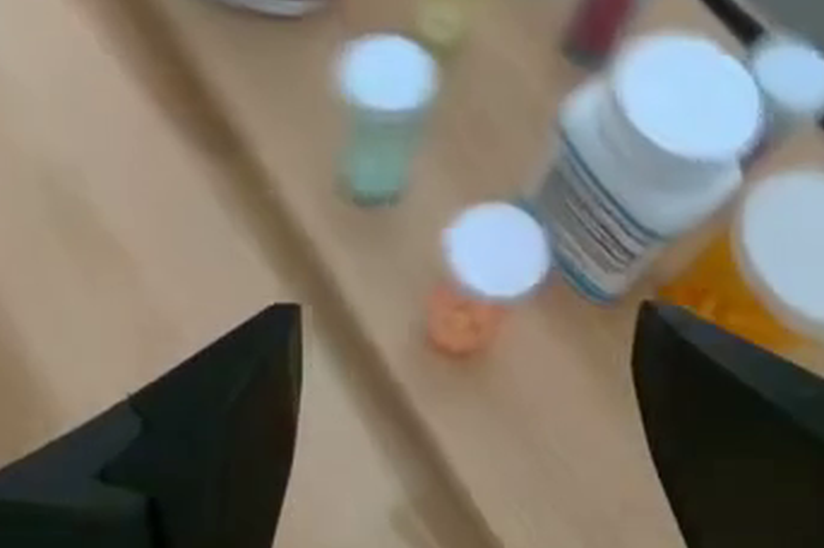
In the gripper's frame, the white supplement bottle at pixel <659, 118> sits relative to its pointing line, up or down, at 0.009 metres up.
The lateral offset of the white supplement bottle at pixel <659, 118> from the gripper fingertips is 0.053 metres to the right.
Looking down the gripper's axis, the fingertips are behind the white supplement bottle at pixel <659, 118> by 0.092 metres.
